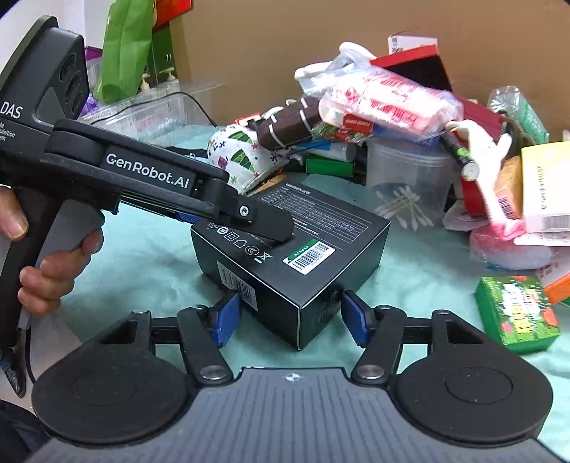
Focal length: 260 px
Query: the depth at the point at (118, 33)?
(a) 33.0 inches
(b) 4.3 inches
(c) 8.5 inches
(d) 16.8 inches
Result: (d) 16.8 inches
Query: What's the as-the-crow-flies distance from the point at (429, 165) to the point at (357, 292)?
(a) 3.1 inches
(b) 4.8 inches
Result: (b) 4.8 inches
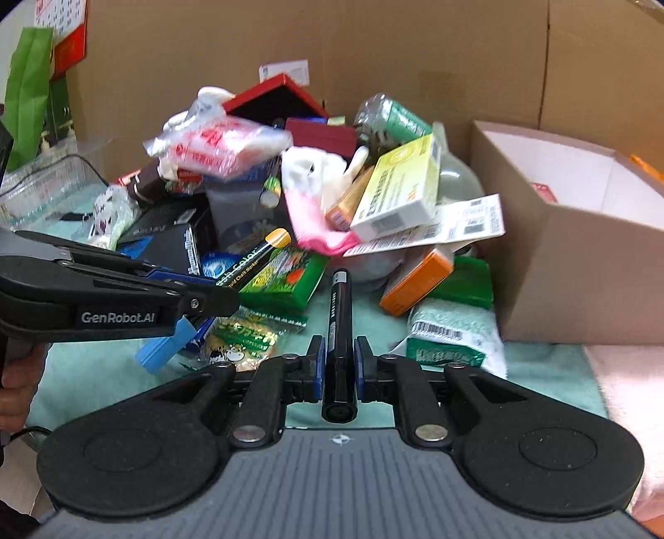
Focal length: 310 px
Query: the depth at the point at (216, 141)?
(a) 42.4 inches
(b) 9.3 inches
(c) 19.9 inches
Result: (b) 9.3 inches
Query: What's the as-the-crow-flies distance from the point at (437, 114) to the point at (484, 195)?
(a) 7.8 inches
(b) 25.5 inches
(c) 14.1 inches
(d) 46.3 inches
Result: (a) 7.8 inches
